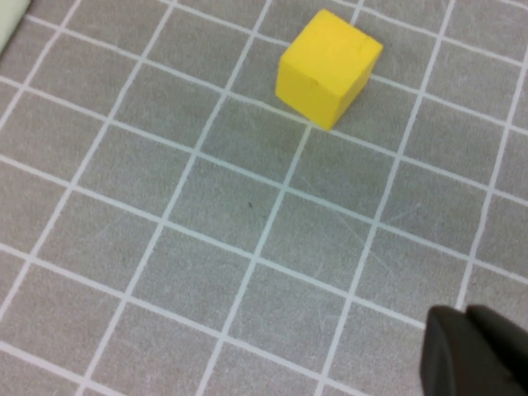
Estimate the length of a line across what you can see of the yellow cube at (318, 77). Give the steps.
Physical size ~ 4.9 cm
Opposite edges: (296, 111), (353, 26)
Size in pixels = sqrt((353 - 296)**2 + (111 - 26)**2) = 102 px
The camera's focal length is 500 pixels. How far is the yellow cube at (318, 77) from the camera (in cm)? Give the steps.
Depth = focal length * physical size / size in pixels = 500 * 4.9 / 102 = 24.0 cm
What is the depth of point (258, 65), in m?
0.273
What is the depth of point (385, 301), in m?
0.237
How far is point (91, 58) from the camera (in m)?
0.270
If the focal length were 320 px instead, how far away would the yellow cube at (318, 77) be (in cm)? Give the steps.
Depth = focal length * physical size / size in pixels = 320 * 4.9 / 102 = 15.4 cm
